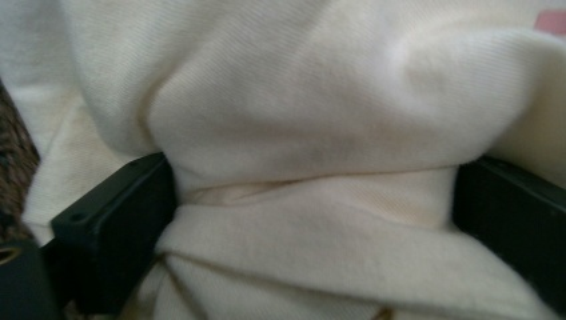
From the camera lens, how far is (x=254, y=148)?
78 millimetres

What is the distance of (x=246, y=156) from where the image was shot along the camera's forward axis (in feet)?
0.257

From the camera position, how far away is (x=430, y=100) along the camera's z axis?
7.0 centimetres

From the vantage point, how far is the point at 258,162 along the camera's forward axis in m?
0.079

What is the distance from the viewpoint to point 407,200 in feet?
0.254

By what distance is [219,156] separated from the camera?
0.079m

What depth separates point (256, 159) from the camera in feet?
0.258
